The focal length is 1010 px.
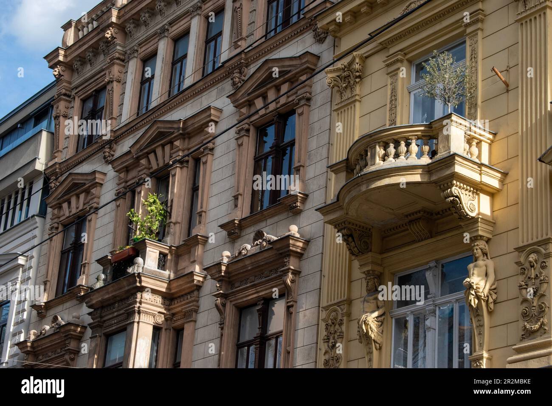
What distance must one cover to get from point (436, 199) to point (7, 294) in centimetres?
1807

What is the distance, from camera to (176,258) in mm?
24500

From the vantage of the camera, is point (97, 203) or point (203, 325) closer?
point (203, 325)

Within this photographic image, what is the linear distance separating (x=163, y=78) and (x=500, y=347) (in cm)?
1541

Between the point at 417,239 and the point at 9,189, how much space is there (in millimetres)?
19430

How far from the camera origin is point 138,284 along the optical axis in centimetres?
2358

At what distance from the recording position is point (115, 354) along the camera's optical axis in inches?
981

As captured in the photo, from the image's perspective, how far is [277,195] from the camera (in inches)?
885

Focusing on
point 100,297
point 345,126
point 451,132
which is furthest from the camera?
point 100,297

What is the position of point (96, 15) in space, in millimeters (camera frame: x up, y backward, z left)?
(6018, -32469, 5773)

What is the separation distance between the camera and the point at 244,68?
81.9 ft

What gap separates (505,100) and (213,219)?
28.4 ft

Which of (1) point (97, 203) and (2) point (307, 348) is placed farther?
(1) point (97, 203)

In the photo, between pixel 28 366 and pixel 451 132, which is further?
pixel 28 366

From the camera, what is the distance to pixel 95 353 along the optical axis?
2516 centimetres

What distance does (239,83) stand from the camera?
24.9 metres

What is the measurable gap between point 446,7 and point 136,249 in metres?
9.75

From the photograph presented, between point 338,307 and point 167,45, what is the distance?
1231 cm

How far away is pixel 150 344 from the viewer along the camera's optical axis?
2362 centimetres

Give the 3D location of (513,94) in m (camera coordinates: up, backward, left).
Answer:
(1.86, -17.41, -4.08)

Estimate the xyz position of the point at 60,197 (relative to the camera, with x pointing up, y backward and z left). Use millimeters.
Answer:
(174, -30625, 6538)

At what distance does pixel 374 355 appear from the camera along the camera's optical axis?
58.9 feet

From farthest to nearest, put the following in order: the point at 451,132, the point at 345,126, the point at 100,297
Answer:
the point at 100,297, the point at 345,126, the point at 451,132
